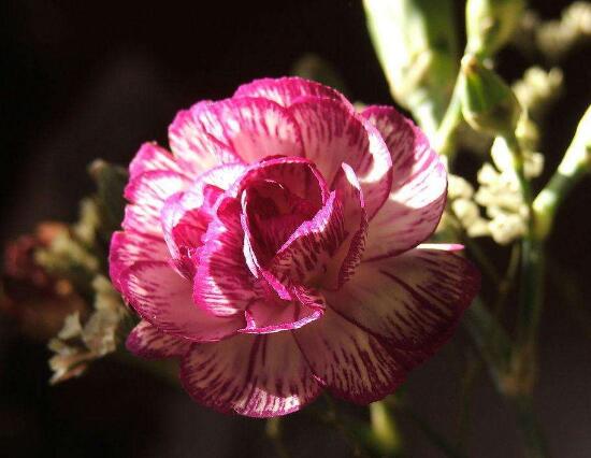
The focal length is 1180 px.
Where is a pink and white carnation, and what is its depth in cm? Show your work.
Position in the image: (287, 248)
Edge pixels: (116, 232), (477, 274)
Apparent size = √((477 - 116)² + (274 - 232)²) = 363 px
True size ≈ 5.2 cm
Distance = focal length · true size / apparent size = 1180 · 5.2 / 363 = 16.9 cm
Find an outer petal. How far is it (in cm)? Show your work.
Position in the image: (409, 297)
Edge pixels: (335, 310), (478, 284)
Apparent size = √((478 - 335)² + (310 - 284)²) = 145 px
True size ≈ 2.1 cm
Distance = focal length · true size / apparent size = 1180 · 2.1 / 145 = 17.1 cm
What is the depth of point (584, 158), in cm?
18.7
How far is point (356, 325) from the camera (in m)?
0.17
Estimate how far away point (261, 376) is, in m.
0.17
